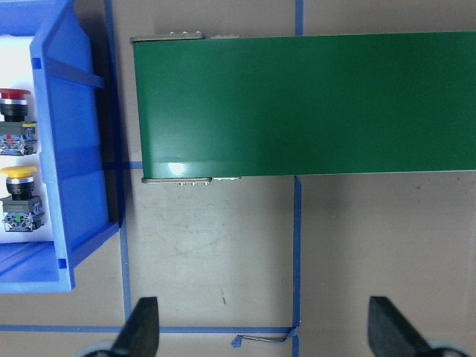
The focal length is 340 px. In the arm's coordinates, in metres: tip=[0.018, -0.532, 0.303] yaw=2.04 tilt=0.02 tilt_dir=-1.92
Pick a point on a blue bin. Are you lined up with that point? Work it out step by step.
Blue bin: at (33, 267)
Where the gripper would land: (254, 200)
Error right in the image ≈ -0.242 m
Error up in the image ≈ -0.053 m
Image right, in the arm's axes = (cos(yaw), sin(yaw)) = (cos(2.04), sin(2.04)) = (-0.452, 0.892)
Image up, in the arm's axes = (-sin(yaw), cos(yaw)) = (-0.892, -0.452)
Move = error right * image right + error up * image up = -0.242 * (-0.452, 0.892) + (-0.053) * (-0.892, -0.452) = (0.157, -0.192) m
New position = tip + move = (0.018, -0.532) + (0.157, -0.192) = (0.175, -0.724) m
Length of the move = sqrt(0.157^2 + (-0.192)^2) = 0.248 m
Lined up (within 0.02 m)? 0.248 >= 0.02, so no
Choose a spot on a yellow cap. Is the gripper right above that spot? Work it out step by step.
Yellow cap: at (15, 171)
Where the gripper would land: (254, 200)
Error right in the image ≈ -0.284 m
Error up in the image ≈ 0.050 m
Image right, in the arm's axes = (cos(yaw), sin(yaw)) = (cos(2.04), sin(2.04)) = (-0.452, 0.892)
Image up, in the arm's axes = (-sin(yaw), cos(yaw)) = (-0.892, -0.452)
Move = error right * image right + error up * image up = -0.284 * (-0.452, 0.892) + 0.050 * (-0.892, -0.452) = (0.084, -0.276) m
New position = tip + move = (0.018, -0.532) + (0.084, -0.276) = (0.102, -0.808) m
Length of the move = sqrt(0.084^2 + (-0.276)^2) = 0.288 m
Lined up (within 0.02 m)? 0.288 >= 0.02, so no
